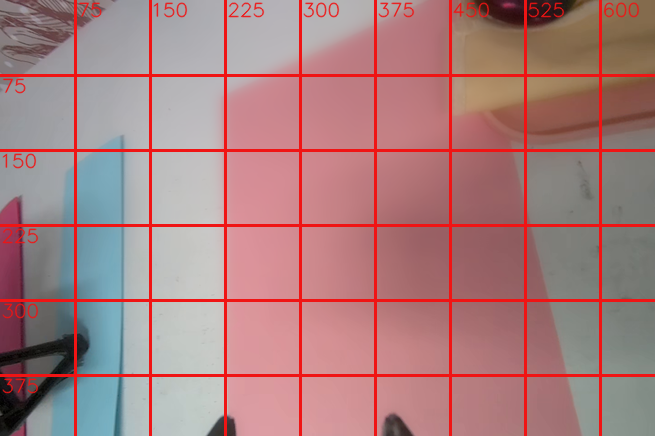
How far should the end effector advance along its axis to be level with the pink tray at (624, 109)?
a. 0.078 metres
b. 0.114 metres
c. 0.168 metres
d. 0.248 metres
b
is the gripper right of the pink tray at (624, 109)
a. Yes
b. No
b
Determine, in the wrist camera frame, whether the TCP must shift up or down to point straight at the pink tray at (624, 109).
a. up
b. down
a
